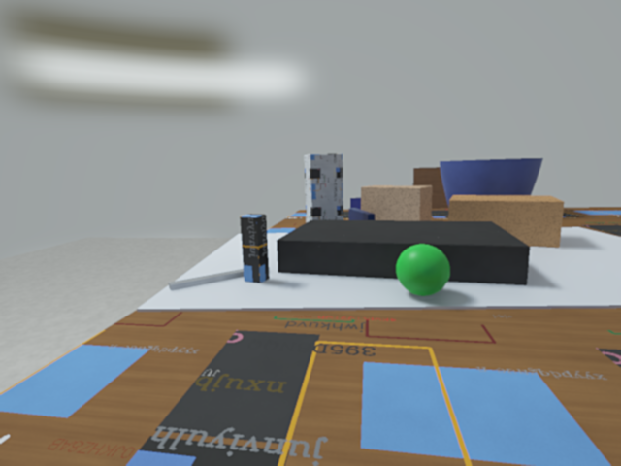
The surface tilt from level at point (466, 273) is 90°.
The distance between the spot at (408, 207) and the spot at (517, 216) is 14.3 cm.
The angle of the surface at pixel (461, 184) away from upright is 13°.
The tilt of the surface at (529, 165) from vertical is 10°.
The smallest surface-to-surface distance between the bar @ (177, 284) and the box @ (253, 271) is 0.7 cm.
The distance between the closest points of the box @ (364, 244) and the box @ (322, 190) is 0.6 cm.
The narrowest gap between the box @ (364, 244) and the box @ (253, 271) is 1.9 cm.
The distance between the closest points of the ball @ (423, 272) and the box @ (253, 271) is 11.6 cm.
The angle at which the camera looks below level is 10°.
